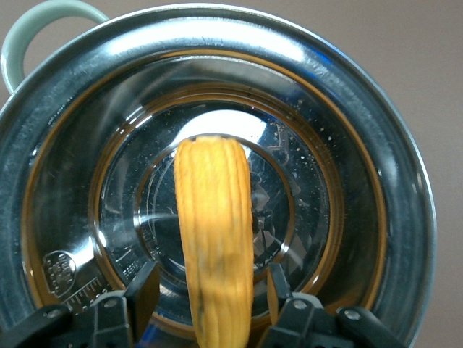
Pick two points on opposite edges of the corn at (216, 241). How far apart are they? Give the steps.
True size ≈ 4.6 cm
Edges: (182, 244), (253, 239)
Apparent size = √((253 - 182)² + (244 - 239)²) = 71 px
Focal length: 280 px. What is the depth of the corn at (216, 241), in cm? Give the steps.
Depth = focal length × true size / apparent size = 280 × 4.6 / 71 = 18.1 cm
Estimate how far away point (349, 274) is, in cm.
17.9
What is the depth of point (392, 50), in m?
0.268
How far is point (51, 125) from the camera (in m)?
0.151
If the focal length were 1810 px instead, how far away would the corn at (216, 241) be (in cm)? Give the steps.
Depth = focal length × true size / apparent size = 1810 × 4.6 / 71 = 117.3 cm
